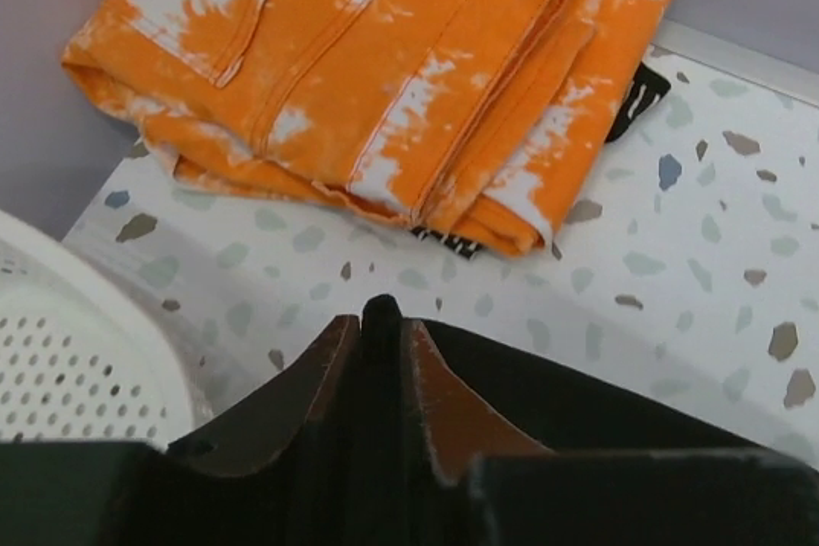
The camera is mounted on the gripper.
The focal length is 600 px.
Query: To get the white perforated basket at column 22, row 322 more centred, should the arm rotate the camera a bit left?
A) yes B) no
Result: A) yes
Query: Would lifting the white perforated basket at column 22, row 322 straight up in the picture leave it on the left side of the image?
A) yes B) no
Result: A) yes
